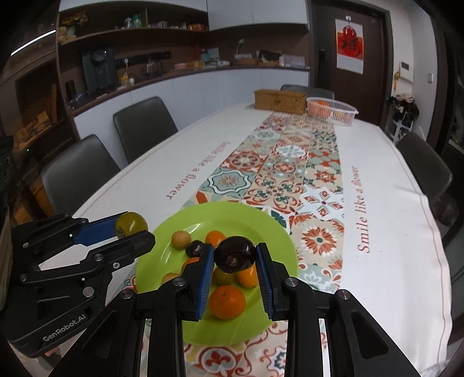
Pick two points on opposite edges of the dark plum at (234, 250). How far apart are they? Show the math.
True size ≈ 2.5 cm
Endpoints: (229, 236), (241, 271)
Size in the image = √((241 - 229)² + (271 - 236)²) = 37 px
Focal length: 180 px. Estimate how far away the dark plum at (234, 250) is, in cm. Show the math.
Distance = focal length · true size / size in the image = 180 · 2.5 / 37 = 12.2 cm
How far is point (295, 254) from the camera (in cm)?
21.4
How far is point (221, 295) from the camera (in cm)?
16.7
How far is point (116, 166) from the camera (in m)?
0.713
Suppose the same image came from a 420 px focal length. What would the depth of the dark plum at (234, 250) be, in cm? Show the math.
Distance = focal length · true size / size in the image = 420 · 2.5 / 37 = 28.4 cm
